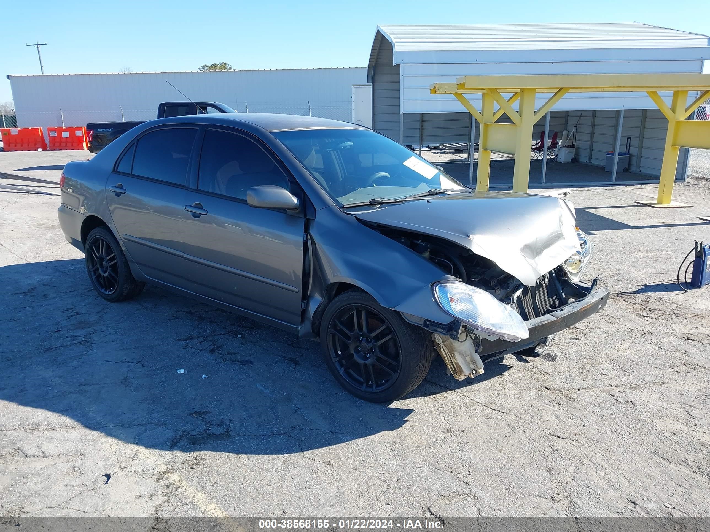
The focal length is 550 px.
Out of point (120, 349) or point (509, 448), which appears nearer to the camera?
point (509, 448)

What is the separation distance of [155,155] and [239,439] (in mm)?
2763

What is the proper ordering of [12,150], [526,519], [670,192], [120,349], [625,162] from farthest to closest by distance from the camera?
[12,150] > [625,162] > [670,192] > [120,349] > [526,519]

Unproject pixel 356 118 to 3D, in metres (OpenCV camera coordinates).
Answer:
(0.06, -7.15, 26.83)

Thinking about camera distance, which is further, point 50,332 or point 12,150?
point 12,150

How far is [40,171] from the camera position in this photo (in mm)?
16953

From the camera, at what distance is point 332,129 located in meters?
4.57

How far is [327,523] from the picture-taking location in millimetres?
2564

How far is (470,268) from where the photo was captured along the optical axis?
355 centimetres

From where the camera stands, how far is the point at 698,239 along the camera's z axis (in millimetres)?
8008

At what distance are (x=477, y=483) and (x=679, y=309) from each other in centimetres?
351

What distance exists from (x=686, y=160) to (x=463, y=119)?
770cm

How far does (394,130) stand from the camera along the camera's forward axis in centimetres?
1891

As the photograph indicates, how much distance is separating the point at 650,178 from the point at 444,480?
15.1 meters

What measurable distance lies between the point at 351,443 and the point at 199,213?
216 cm

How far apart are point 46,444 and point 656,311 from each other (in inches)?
200

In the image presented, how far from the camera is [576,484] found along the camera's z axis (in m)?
2.81

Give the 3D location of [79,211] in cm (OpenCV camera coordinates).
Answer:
(-275, -55, 552)

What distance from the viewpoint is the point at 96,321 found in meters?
5.04

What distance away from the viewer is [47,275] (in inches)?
254

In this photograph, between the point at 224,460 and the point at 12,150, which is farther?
the point at 12,150

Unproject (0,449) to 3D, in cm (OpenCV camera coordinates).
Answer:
(-201, 104, 313)

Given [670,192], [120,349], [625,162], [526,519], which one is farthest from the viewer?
[625,162]
